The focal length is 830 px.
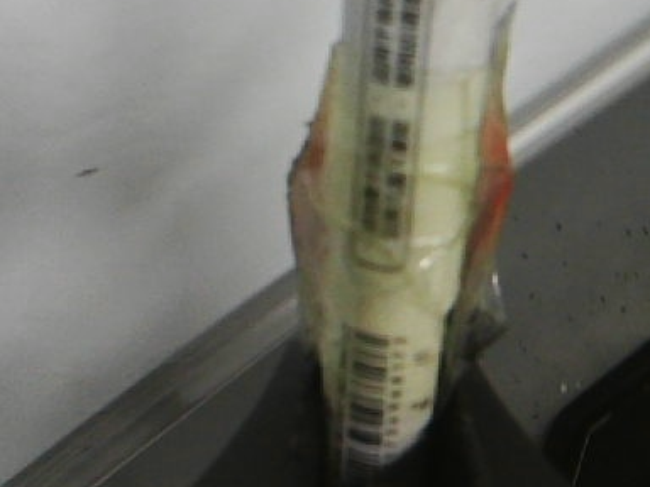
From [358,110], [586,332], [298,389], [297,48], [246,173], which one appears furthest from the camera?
[586,332]

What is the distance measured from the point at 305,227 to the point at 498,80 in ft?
0.087

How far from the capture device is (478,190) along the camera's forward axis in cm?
7.9

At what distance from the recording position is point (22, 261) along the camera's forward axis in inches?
7.68

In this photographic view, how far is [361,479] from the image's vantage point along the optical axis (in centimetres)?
9.5

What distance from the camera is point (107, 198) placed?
7.59 inches

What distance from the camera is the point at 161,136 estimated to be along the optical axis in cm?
18.7

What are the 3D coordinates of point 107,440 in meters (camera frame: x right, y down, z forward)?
(-0.061, 0.055, 0.248)

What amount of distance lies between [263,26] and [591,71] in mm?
106

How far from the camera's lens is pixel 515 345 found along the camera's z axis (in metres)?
1.030

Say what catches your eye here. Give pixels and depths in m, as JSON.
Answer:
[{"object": "white marker", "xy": [403, 137], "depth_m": 0.074}, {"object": "whiteboard", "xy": [41, 54], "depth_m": 0.161}]

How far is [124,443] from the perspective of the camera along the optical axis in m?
0.250

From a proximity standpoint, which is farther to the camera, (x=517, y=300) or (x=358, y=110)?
(x=517, y=300)

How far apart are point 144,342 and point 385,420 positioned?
154 millimetres

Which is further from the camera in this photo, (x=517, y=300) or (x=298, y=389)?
(x=517, y=300)

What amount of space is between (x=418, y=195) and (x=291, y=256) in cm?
16.2

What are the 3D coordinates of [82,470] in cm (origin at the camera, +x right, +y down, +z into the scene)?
(-6.8, 6.4, 25.0)

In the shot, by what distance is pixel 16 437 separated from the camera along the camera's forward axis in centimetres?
23.6
